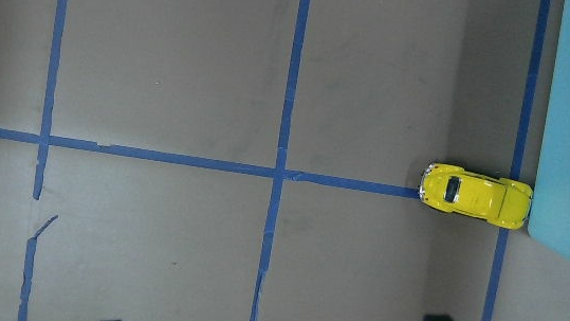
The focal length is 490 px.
Please estimate the real-world length of the yellow beetle car @ (448, 188), taking its longest visible dimension. Round it.
0.11 m
